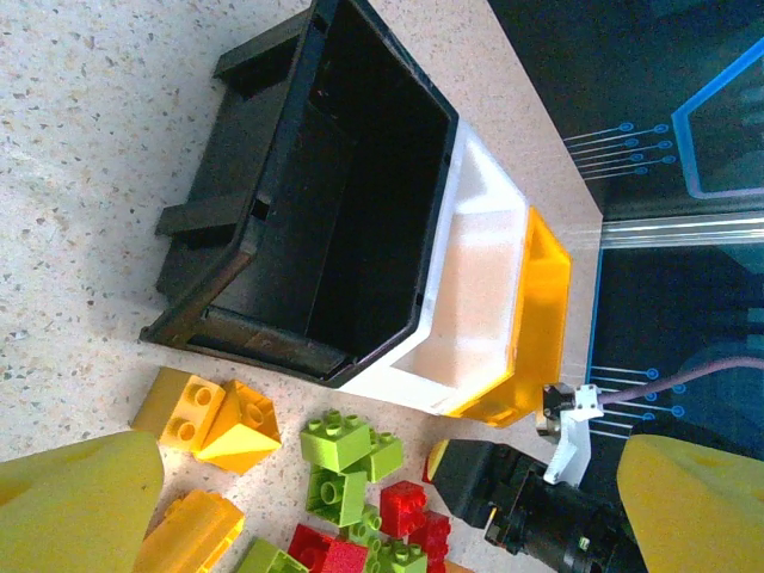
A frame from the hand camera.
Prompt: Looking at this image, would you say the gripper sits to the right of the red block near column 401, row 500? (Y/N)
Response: N.

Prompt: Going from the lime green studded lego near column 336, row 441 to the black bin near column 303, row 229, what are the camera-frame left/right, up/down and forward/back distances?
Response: Left by 0.9 inches, up by 5.0 inches and forward by 0.6 inches.

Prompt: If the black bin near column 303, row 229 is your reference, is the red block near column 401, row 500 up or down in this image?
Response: Down.

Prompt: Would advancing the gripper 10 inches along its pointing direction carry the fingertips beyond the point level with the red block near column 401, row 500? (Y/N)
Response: Y.

